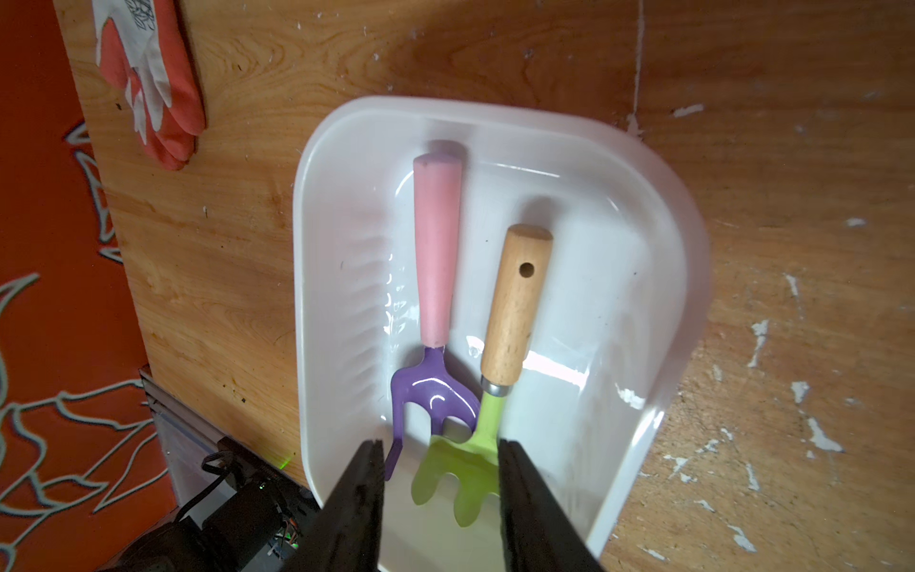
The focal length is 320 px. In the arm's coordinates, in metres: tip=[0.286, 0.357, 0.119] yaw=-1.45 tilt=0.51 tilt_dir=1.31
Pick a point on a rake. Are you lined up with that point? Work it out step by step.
Rake: pixel (517, 301)
Going straight down, the gripper lands at: (527, 341)
Error right in the picture ≈ -0.004 m
Error up in the picture ≈ 0.022 m
Picture right, in the arm's axes = (cos(yaw), sin(yaw)) = (cos(-1.45), sin(-1.45)) = (0.121, -0.993)
Picture up, in the arm's axes = (-sin(yaw), cos(yaw)) = (0.993, 0.121)
Move = error right × picture right + error up × picture up = -0.004 × (0.121, -0.993) + 0.022 × (0.993, 0.121) = (0.021, 0.007) m
Goal = tip + move = (0.286, 0.357) + (0.021, 0.007) = (0.307, 0.364) m
Distance to move = √(0.021² + 0.007²) = 0.022 m
Lined up (within 0.02 m)? 0.022 ≥ 0.02, so no
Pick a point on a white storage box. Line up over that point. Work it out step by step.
White storage box: pixel (618, 277)
Going straight down, the gripper lands at: (527, 341)
Error right in the picture ≈ 0.038 m
Error up in the picture ≈ 0.035 m
Picture right, in the arm's axes = (cos(yaw), sin(yaw)) = (cos(-1.45), sin(-1.45)) = (0.121, -0.993)
Picture up, in the arm's axes = (-sin(yaw), cos(yaw)) = (0.993, 0.121)
Move = error right × picture right + error up × picture up = 0.038 × (0.121, -0.993) + 0.035 × (0.993, 0.121) = (0.039, -0.033) m
Goal = tip + move = (0.286, 0.357) + (0.039, -0.033) = (0.325, 0.324) m
Distance to move = √(0.039² + (-0.033)²) = 0.051 m
Lined up already (within 0.02 m)? 0.051 ≥ 0.02, so no
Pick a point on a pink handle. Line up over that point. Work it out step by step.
Pink handle: pixel (437, 257)
Going straight down, the gripper lands at: (527, 341)
Error right in the picture ≈ -0.051 m
Error up in the picture ≈ 0.038 m
Picture right, in the arm's axes = (cos(yaw), sin(yaw)) = (cos(-1.45), sin(-1.45)) = (0.121, -0.993)
Picture up, in the arm's axes = (-sin(yaw), cos(yaw)) = (0.993, 0.121)
Move = error right × picture right + error up × picture up = -0.051 × (0.121, -0.993) + 0.038 × (0.993, 0.121) = (0.032, 0.055) m
Goal = tip + move = (0.286, 0.357) + (0.032, 0.055) = (0.318, 0.412) m
Distance to move = √(0.032² + 0.055²) = 0.064 m
Lined up already (within 0.02 m)? 0.064 ≥ 0.02, so no
